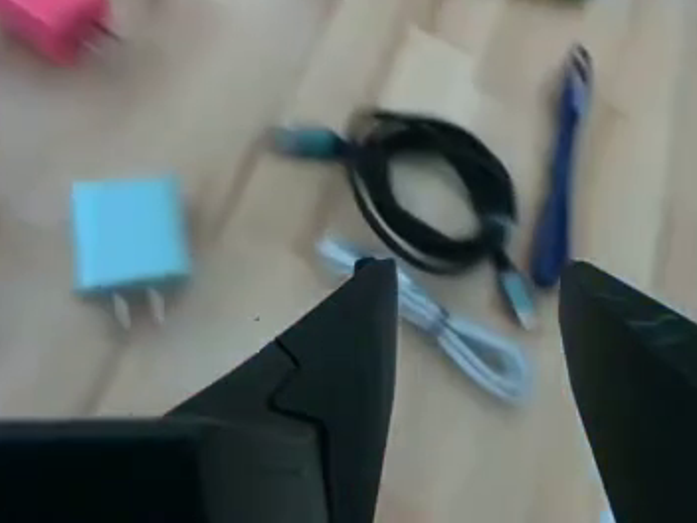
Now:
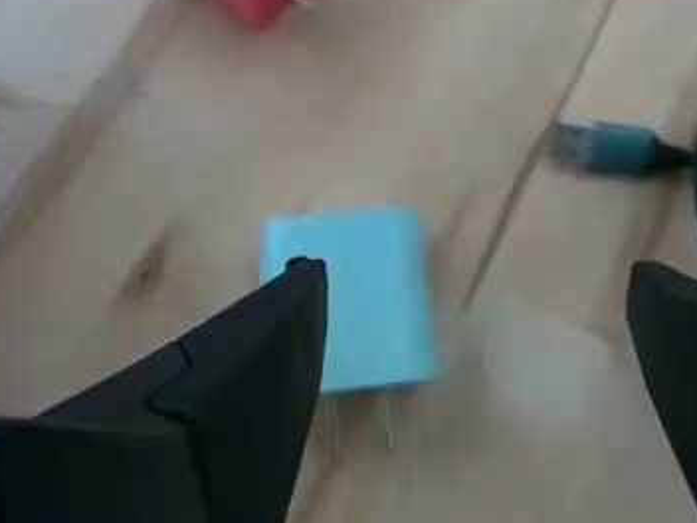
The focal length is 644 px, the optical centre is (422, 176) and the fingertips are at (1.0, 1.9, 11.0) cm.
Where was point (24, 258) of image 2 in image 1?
out of view
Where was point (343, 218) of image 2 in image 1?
[125, 183]
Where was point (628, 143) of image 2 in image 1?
[317, 138]
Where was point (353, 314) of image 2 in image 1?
[133, 237]
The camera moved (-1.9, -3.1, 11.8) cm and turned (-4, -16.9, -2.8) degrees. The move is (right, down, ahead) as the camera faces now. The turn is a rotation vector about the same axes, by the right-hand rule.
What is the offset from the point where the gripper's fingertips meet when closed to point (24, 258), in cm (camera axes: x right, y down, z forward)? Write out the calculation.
Match in image 1: out of view, so can't triangulate
Estimated depth ≈ 17.5 cm
Right of the camera = (x - centre x) × depth / focal length = (24 - 422) × 17.5 / 644 = -10.8 cm
Down from the camera = (y - centre y) × depth / focal length = (258 - 176) × 17.5 / 644 = 2.2 cm
From the fingertips = (right, down, depth) - fingertips = (-10.8, 2.2, 17.5) - (1.0, 1.9, 11.0) = (-11.8, 0.3, 6.5) cm
Between the fingers? no
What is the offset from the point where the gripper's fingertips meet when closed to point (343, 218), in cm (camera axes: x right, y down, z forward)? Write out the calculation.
Match in image 1: (125, 183)
Lens distortion: small
With the camera's turn undone = (125, 183) rotated by (4, 16.9, 2.8) degrees = (334, 130)
Shift in y = 130 - 218 = -88 px
Pixels from centre = 130 - 176 = -46 px
Depth = (focal length × move down - pixels from centre × move ahead) / shift = (644 × (-3.1) - (-46) × 11.8) / (-88) = (-1996.4 - (-542.8)) / (-88) = -1453.6 / (-88) = 16.5 cm
Right of the camera = (x - centre x) × depth / focal length = (343 - 422) × 16.5 / 644 = -2.0 cm
Down from the camera = (y - centre y) × depth / focal length = (218 - 176) × 16.5 / 644 = 1.1 cm
From the fingertips = (right, down, depth) - fingertips = (-2.0, 1.1, 16.5) - (1.0, 1.9, 11.0) = (-3.0, -0.8, 5.5) cm
Between the fingers? no
